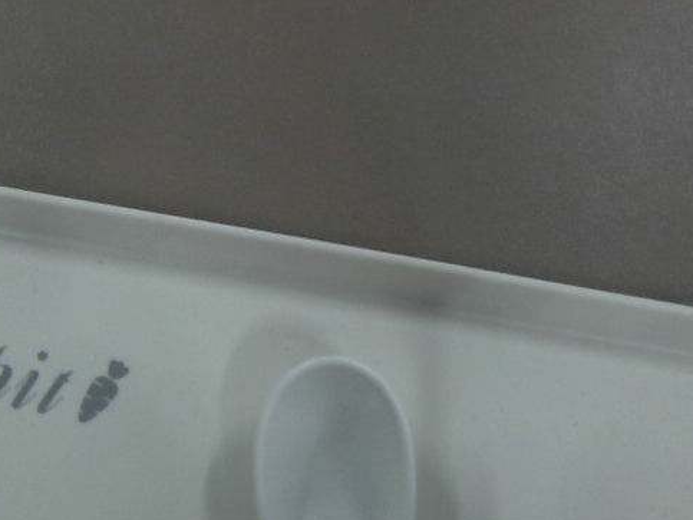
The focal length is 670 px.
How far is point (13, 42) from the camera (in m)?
0.199
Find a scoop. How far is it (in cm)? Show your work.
Position in the image: (333, 447)
Edges: (257, 494), (413, 494)
Apparent span = 413 - 257 = 156 px
Real span ≈ 3.7 cm
Depth = focal length * real span / apparent span = 670 * 3.7 / 156 = 15.9 cm
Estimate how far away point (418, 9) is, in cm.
20.7
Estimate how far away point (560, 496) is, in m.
0.165
